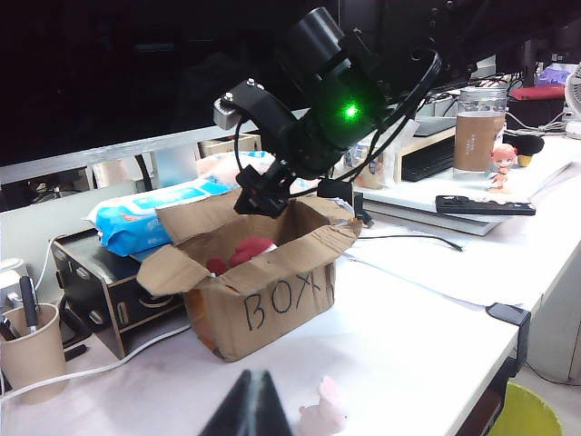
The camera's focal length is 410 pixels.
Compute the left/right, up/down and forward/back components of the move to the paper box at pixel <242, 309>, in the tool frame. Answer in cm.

6.1 centimeters left, 25.8 centimeters down and 31.9 centimeters forward

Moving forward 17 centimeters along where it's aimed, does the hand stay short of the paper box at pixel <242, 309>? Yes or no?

Yes

